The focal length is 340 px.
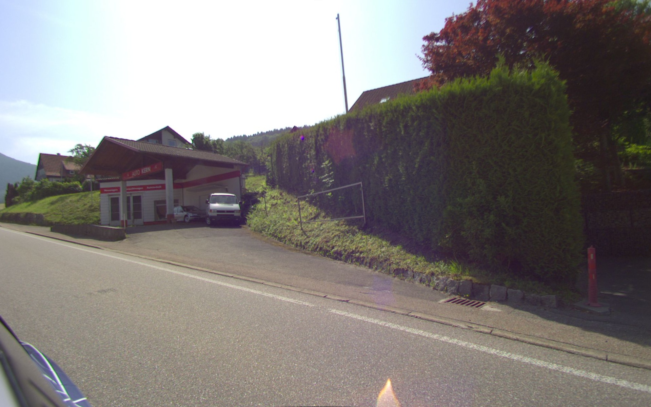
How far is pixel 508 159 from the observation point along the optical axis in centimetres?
566

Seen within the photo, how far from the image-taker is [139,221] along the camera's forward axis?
99.9ft

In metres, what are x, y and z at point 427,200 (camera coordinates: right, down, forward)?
(2.15, -0.03, 6.78)

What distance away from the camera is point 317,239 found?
10.9 metres

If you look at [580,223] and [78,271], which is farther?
[78,271]

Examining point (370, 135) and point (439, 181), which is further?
point (370, 135)

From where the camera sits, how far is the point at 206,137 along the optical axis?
151 ft

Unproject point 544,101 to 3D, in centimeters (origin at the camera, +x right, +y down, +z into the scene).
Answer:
(351, -154, 529)

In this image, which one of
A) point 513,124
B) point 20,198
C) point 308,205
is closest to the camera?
point 513,124

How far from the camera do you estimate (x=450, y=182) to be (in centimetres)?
624

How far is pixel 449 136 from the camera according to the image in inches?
244

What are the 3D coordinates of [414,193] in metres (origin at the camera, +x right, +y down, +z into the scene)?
(1.96, -0.19, 7.06)

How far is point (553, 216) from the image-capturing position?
5259mm

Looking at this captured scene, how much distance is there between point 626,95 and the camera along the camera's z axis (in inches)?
288

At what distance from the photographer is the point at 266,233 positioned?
16.2 metres

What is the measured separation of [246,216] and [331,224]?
41.2ft

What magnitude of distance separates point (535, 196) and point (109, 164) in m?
27.2

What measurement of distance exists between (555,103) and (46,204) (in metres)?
47.5

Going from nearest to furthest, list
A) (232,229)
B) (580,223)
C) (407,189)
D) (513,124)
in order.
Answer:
(580,223) < (513,124) < (407,189) < (232,229)

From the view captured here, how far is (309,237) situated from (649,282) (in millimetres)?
8545

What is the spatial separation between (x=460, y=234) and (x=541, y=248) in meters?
1.25

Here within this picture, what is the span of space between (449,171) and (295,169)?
1201 centimetres

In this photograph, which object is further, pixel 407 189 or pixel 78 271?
pixel 78 271
